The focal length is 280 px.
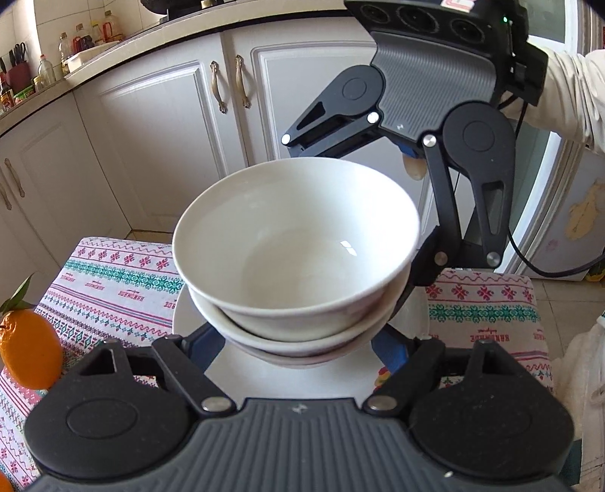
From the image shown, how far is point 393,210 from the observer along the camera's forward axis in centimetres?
13.2

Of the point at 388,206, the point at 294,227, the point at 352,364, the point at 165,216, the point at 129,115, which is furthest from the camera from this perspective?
the point at 165,216

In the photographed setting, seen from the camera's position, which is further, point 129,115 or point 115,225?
point 115,225

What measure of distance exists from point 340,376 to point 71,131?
3.581ft

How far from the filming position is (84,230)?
82.4cm

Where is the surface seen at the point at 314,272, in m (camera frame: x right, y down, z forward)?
(0.008, 0.009, 0.153)

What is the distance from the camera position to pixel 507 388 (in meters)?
0.054

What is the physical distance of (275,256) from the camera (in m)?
0.158

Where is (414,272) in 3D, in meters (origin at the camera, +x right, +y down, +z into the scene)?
(0.060, 0.009, 0.140)

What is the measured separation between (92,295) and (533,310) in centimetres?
47.5

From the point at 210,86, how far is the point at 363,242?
0.657 m

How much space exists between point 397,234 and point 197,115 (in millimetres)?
726

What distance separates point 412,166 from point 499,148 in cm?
7.9

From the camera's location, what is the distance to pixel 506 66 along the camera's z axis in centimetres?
10.0

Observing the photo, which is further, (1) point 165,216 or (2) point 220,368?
(1) point 165,216

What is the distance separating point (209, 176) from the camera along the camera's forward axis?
0.813 m

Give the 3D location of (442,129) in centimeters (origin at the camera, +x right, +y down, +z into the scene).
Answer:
(7.8, -6.9, 13.0)

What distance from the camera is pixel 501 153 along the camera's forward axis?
10.8 cm

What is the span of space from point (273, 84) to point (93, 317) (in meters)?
0.605

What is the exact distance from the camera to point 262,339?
9.5cm

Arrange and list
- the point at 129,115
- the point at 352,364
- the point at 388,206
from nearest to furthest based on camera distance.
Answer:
1. the point at 388,206
2. the point at 352,364
3. the point at 129,115

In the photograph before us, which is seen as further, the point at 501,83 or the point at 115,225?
the point at 115,225

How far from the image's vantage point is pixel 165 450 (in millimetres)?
41
